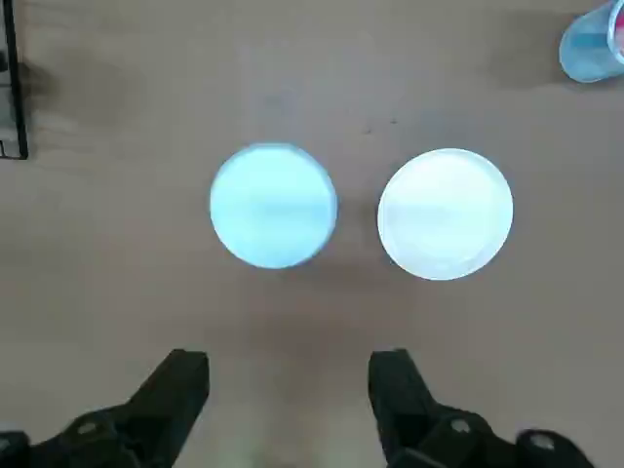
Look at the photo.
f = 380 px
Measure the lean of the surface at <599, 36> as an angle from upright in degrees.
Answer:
7°
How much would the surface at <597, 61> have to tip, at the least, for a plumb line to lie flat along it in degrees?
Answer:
2°
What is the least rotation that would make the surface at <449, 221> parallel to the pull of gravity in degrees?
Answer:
90°
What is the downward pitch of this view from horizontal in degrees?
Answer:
75°
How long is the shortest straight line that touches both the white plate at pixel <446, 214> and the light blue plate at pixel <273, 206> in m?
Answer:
0.058 meters
